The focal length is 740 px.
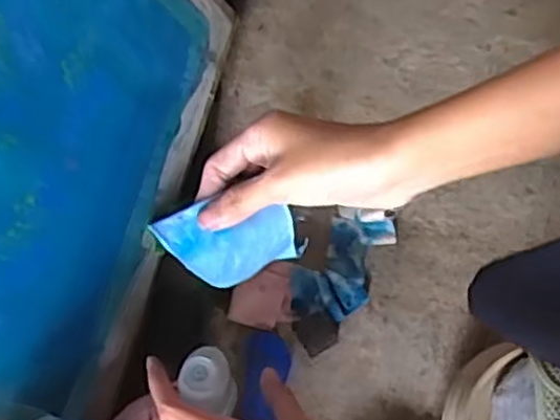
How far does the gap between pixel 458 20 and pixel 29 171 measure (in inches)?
14.19

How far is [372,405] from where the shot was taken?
506mm

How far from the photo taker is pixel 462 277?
0.540 metres

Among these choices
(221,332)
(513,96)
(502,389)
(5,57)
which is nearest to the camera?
(513,96)

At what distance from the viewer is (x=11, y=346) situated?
0.406m

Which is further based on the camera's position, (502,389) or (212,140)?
(212,140)

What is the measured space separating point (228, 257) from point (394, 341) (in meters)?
0.165

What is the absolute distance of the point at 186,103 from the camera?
0.521m

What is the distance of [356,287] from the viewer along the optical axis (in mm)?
518

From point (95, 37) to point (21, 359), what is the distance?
19.8 centimetres

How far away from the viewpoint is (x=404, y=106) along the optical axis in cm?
57.9

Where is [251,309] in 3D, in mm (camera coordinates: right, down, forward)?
(-20, 70, 515)

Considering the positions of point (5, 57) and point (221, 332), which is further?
point (221, 332)

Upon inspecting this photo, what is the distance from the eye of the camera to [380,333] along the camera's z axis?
0.523 meters

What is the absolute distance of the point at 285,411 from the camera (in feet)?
1.359

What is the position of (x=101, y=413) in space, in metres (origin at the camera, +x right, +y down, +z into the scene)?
(-0.113, 0.128, 0.452)

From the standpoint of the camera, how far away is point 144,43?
1.599 ft

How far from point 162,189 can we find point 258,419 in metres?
0.171

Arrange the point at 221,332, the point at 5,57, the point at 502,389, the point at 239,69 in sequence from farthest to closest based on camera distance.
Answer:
the point at 239,69, the point at 221,332, the point at 502,389, the point at 5,57

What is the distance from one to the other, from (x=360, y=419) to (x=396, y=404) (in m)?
0.028

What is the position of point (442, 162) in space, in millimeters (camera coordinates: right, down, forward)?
(79, -23, 367)

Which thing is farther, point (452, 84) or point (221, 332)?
point (452, 84)

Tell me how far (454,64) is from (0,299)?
1.254ft
